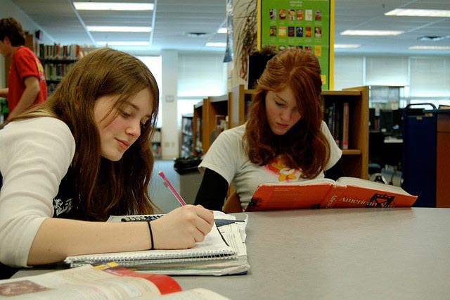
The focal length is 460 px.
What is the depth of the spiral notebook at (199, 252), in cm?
71.5
